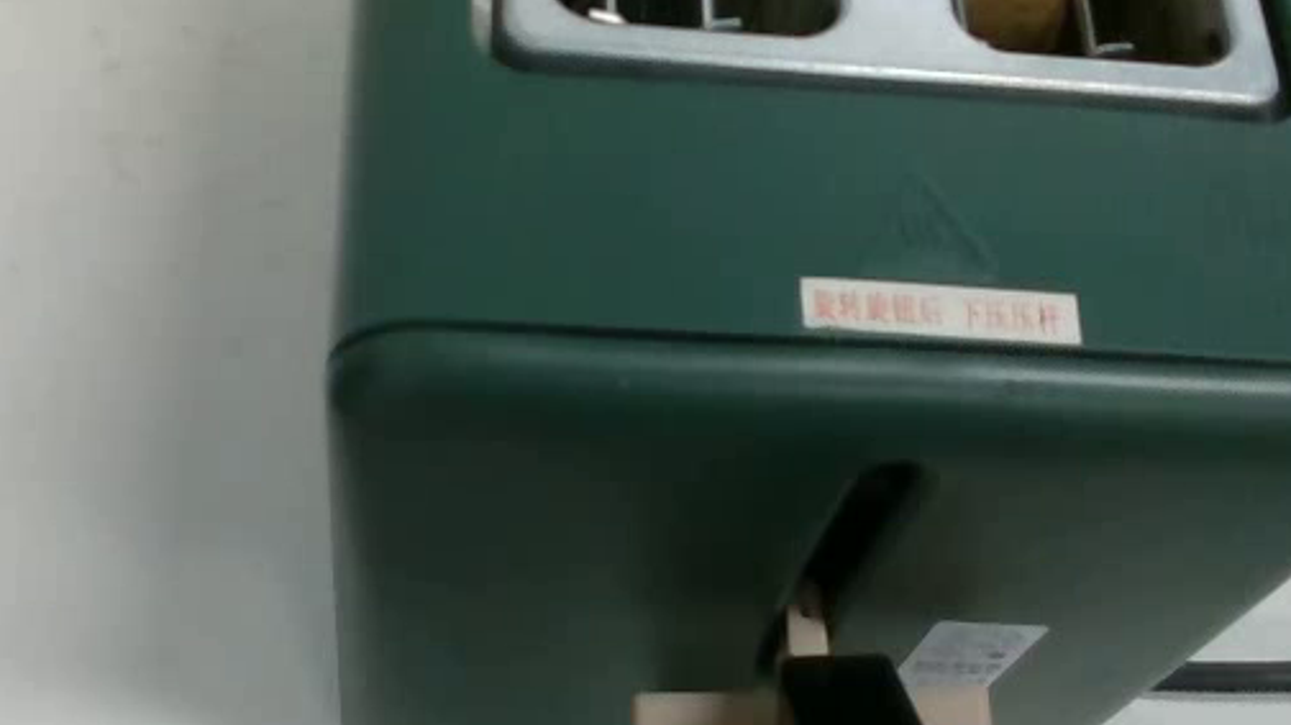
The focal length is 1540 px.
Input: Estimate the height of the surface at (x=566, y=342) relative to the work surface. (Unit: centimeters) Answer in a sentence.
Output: Its height is 15.5 cm.
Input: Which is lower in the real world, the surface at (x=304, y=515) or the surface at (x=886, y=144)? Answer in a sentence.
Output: It's the surface at (x=304, y=515).
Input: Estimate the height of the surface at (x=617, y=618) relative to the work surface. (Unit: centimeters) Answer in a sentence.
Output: Its height is 9.5 cm.
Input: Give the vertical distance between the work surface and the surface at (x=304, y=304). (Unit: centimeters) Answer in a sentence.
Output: It's 0.0 cm up.
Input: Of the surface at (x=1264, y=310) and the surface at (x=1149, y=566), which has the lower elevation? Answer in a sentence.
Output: It's the surface at (x=1149, y=566).
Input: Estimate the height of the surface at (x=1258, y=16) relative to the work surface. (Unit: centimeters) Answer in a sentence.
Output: It's 15.7 cm up.
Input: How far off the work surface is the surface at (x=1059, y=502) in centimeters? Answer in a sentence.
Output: It's 13.6 cm up.
